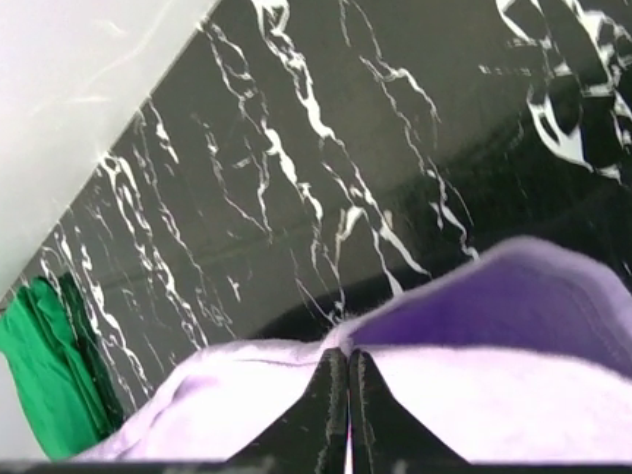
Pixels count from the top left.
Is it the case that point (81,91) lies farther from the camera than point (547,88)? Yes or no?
yes
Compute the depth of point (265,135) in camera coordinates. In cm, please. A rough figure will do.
30 cm
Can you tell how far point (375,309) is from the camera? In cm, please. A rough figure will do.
27 cm
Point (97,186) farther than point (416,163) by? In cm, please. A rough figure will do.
23 cm
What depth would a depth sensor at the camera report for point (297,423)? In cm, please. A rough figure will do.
9 cm
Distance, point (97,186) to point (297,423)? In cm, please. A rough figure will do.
41 cm
